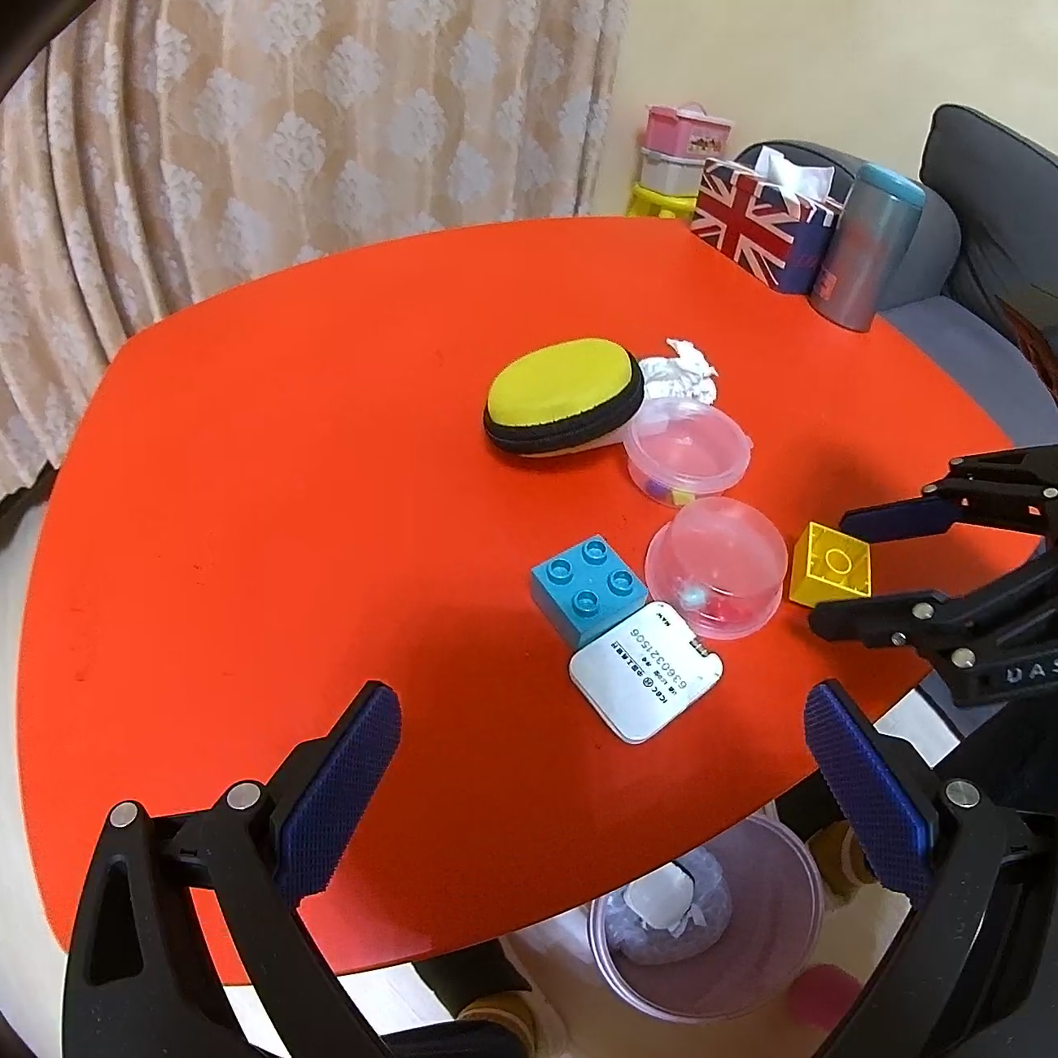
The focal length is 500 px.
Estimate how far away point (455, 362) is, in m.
0.277
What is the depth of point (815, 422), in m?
0.289
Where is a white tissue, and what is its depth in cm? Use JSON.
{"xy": [685, 376], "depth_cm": 24.4}
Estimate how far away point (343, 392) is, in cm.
25.2
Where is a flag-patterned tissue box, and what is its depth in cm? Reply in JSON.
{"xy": [776, 233], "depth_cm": 37.3}
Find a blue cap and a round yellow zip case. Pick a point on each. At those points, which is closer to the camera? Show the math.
Blue cap: at (880, 177), depth: about 27.2 cm
Round yellow zip case: at (567, 395), depth: about 20.3 cm
Comparison: 20.3 < 27.2
Closer: round yellow zip case
